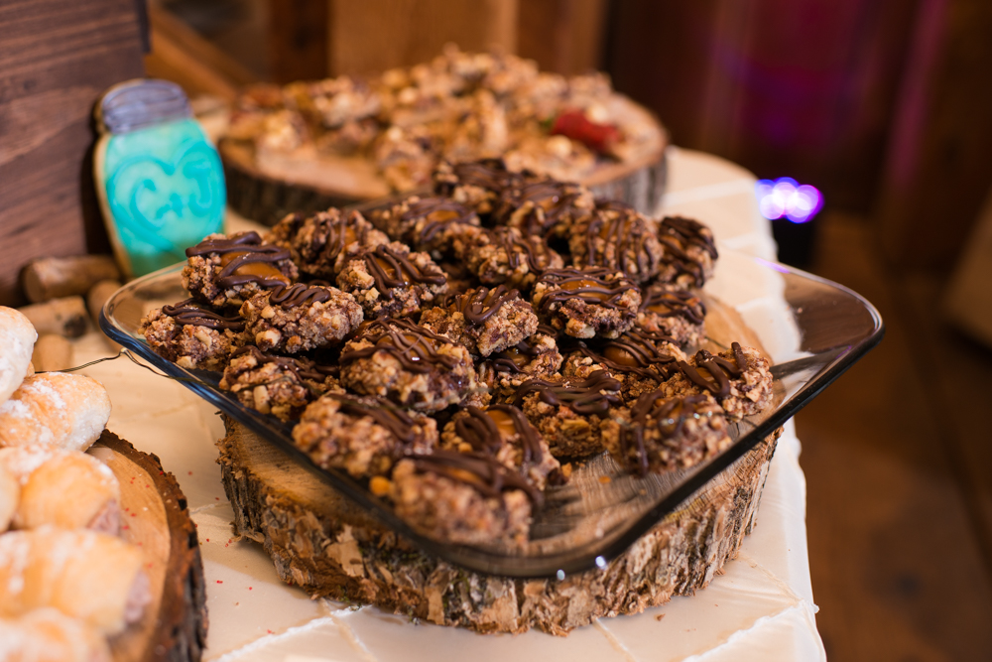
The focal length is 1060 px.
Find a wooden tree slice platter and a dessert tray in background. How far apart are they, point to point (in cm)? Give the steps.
Wooden tree slice platter: at (463, 595), depth ~ 36.9 cm
Dessert tray in background: at (436, 127), depth ~ 67.2 cm
Gap in the image plane ~ 22.2 cm
Depth gap = 67.2 - 36.9 = 30.3 cm
Distance = sqrt(gap in the image plane**2 + depth gap**2) = sqrt(22.2**2 + 30.3**2) = 37.6 cm
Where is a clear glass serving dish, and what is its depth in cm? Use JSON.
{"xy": [588, 501], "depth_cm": 36.4}
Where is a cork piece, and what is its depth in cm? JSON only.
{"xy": [66, 276], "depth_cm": 51.1}
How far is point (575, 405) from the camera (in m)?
0.380
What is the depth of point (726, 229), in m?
0.650
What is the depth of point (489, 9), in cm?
86.3
